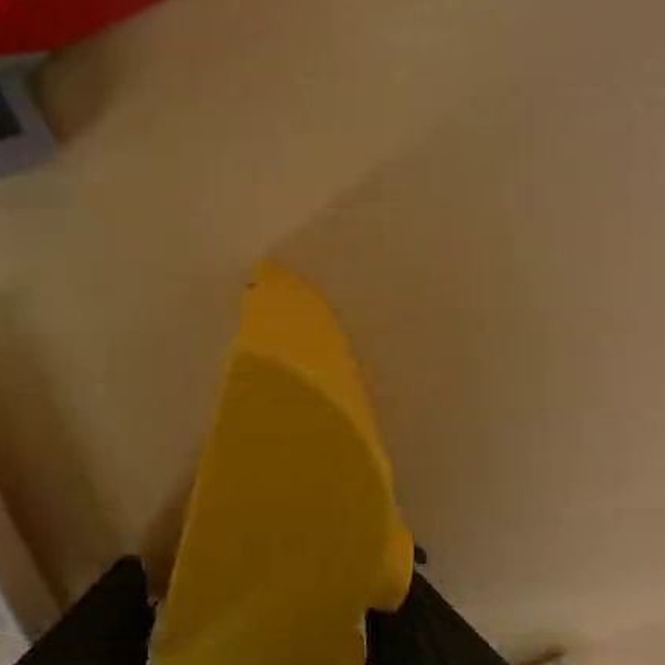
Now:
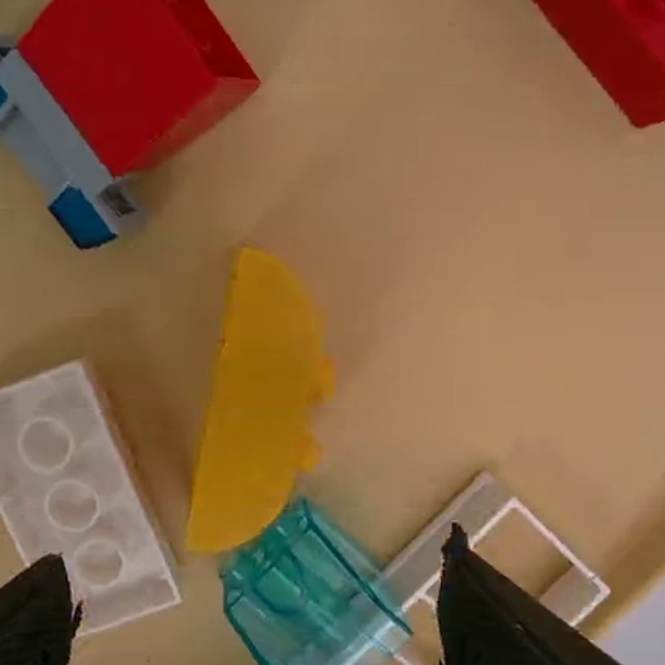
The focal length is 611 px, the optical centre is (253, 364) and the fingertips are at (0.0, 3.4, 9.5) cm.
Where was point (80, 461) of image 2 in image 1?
out of view
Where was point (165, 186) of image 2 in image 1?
[95, 93]
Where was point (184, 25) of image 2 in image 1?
out of view
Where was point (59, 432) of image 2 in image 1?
out of view
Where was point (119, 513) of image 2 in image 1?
out of view
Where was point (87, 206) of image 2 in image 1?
out of view
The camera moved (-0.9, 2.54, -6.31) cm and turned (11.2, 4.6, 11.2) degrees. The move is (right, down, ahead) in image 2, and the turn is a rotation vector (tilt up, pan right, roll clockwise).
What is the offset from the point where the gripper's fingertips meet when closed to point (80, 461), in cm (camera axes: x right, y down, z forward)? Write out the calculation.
Match in image 1: out of view, so can't triangulate
Depth by eye ≈ 14.2 cm
Right of the camera = (x - centre x) · depth / focal length = (80 - 253) · 14.2 / 611 = -4.0 cm
Down from the camera = (y - centre y) · depth / focal length = (461 - 364) · 14.2 / 611 = 2.3 cm
From the fingertips = (right, down, depth) - fingertips = (-4.0, 2.3, 14.2) - (0.0, 3.4, 9.5) = (-4.0, -1.1, 4.7) cm
If I closed now, would that point be between the fingertips? no
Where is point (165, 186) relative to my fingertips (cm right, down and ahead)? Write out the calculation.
Match in image 1: (95, 93)
Lens distortion: small
Corrected for the turn = (95, 93) rotated by (-11.2, -4.6, -11.2) degrees = (16, 259)
Disparity in x = 16 - 165 = -149 px
Pixels from centre = 16 - 253 = -237 px
Depth = (focal length · move right - pixels from centre · move ahead) / disparity = (611 · (-0.9) - (-237) · (-6.31)) / (-149) = (-549.9 - 1495.47) / (-149) = -2045.37 / (-149) = 13.7 cm
Right of the camera = (x - centre x) · depth / focal length = (165 - 253) · 13.7 / 611 = -2.0 cm
Down from the camera = (y - centre y) · depth / focal length = (186 - 364) · 13.7 / 611 = -4.0 cm
From the fingertips = (right, down, depth) - fingertips = (-2.0, -4.0, 13.7) - (0.0, 3.4, 9.5) = (-2.0, -7.4, 4.2) cm
If I closed now, would that point be between the fingertips? no
